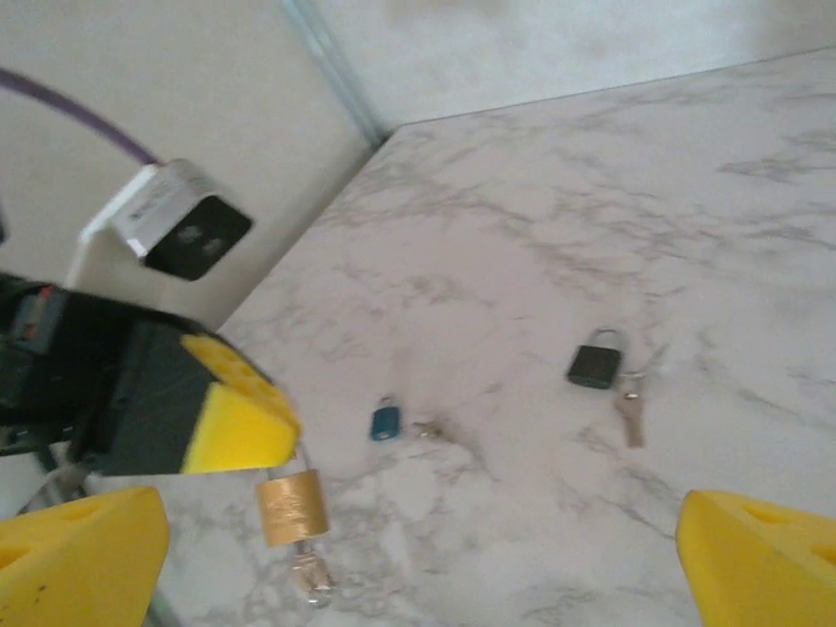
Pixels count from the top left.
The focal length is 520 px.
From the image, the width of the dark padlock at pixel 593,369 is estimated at 3 centimeters.
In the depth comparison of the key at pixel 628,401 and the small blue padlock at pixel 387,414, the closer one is the key.
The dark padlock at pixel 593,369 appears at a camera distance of 35 centimeters.
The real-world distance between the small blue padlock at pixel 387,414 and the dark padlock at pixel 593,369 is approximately 17 centimeters.
